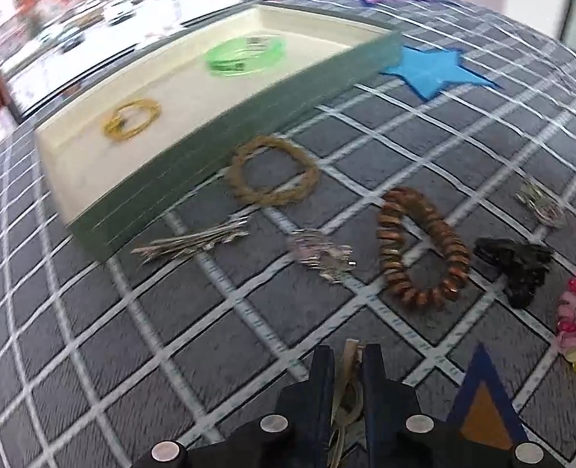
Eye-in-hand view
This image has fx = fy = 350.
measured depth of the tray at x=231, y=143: 8in.
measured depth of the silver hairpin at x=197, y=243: 7in.
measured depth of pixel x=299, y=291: 6in.
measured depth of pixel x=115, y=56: 65in.
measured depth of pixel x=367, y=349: 4in.
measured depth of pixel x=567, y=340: 4in.
